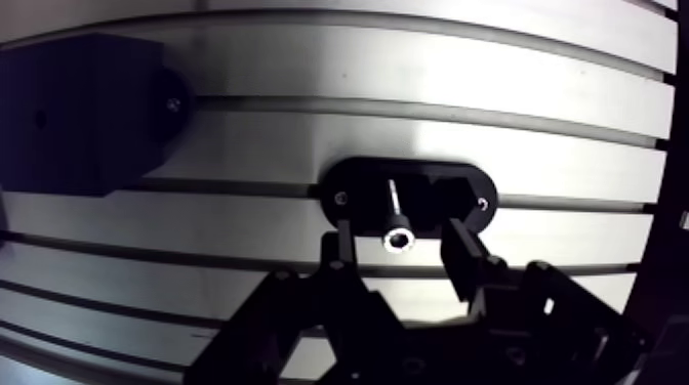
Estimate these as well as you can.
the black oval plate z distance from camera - 21.7 centimeters
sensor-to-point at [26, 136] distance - 15.0 centimeters
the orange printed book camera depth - can't see any orange printed book
